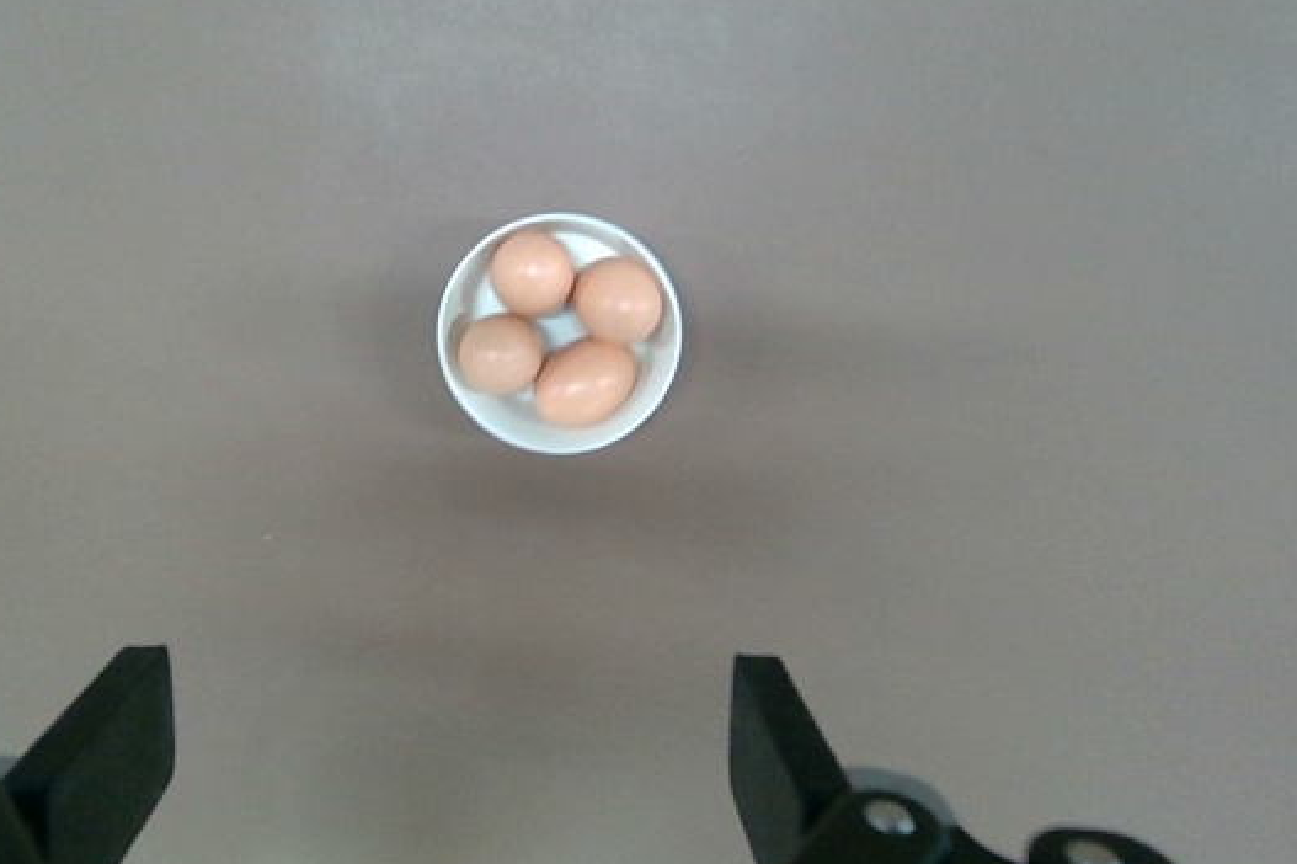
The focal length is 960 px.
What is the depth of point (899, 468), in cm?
51.2
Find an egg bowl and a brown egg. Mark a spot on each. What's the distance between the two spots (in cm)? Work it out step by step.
Egg bowl: pixel (508, 419), depth ≈ 48.2 cm
Brown egg: pixel (584, 382), depth ≈ 46.7 cm
Offset in the image plane ≈ 4.2 cm
Depth offset = 48.2 − 46.7 = 1.5 cm
Straight-line distance = √(offset in the image plane² + depth offset²) = √(4.2² + 1.5²) = 4.5 cm
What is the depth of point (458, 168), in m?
0.500
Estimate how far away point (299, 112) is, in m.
0.501
